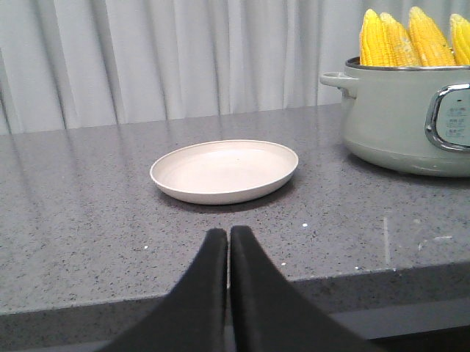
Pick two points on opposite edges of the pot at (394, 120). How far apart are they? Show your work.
Real size ≈ 12.1 cm
Edge pixels: (391, 169), (399, 67)
Size in pixels = √((399 - 391)² + (169 - 67)²) = 102 px
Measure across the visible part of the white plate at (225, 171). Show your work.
Real size ≈ 18.5 cm
Edge pixels: (151, 177), (296, 167)
Size in pixels = √((296 - 151)² + (177 - 167)²) = 145 px
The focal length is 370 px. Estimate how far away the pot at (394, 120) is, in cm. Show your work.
Distance from the camera = focal length × real size / size in pixels = 370 × 12.1 / 102 = 43.9 cm
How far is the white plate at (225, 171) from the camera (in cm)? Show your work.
Distance from the camera = focal length × real size / size in pixels = 370 × 18.5 / 145 = 47.2 cm
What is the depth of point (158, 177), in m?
0.480
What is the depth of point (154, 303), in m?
0.295
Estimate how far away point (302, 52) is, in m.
0.873
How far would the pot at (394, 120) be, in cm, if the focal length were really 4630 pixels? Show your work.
Distance from the camera = focal length × real size / size in pixels = 4630 × 12.1 / 102 = 549.2 cm
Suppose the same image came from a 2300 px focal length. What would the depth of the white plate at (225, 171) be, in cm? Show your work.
Distance from the camera = focal length × real size / size in pixels = 2300 × 18.5 / 145 = 293.4 cm
